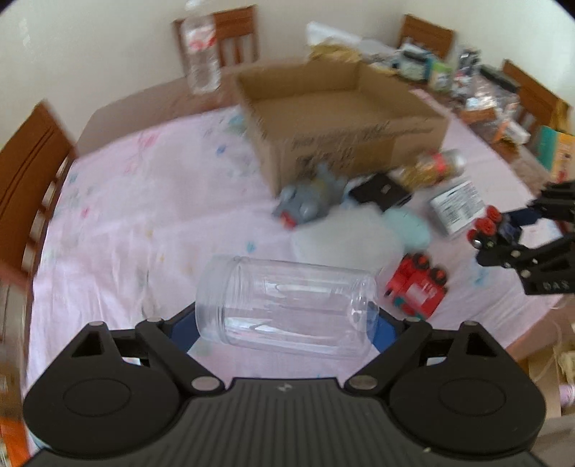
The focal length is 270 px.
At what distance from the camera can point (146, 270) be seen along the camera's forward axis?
0.806ft

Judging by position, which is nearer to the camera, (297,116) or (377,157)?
(377,157)

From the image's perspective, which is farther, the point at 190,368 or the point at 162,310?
the point at 162,310

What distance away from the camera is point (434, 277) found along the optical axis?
0.207 m

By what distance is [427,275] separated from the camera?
0.211 m

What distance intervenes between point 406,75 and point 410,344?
71.0 centimetres

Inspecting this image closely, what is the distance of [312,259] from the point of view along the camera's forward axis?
0.684 feet

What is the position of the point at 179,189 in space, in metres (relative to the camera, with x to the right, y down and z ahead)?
(-0.132, -0.065, 0.312)

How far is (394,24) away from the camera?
1.133 meters

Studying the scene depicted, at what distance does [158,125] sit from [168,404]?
19.73 inches

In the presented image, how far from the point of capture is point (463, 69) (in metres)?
0.436

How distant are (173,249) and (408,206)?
268mm

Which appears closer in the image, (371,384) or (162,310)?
(371,384)

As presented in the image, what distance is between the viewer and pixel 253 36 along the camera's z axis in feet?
3.254

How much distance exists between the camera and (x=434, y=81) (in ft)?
1.681

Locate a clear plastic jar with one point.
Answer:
(288, 305)

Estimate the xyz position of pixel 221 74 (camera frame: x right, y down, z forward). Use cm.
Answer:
(-16.0, -42.4, 57.1)

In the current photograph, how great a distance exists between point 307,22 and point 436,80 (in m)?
0.955
